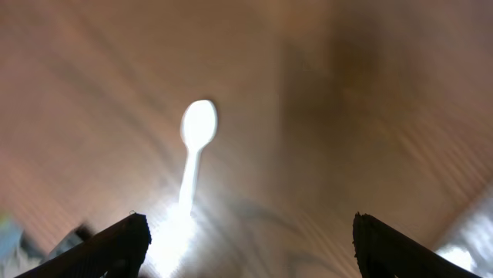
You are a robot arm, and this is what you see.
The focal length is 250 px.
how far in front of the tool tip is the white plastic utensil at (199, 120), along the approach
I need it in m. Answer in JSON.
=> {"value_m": 0.243}
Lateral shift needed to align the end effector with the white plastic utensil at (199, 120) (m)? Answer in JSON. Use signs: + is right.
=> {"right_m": -0.066}
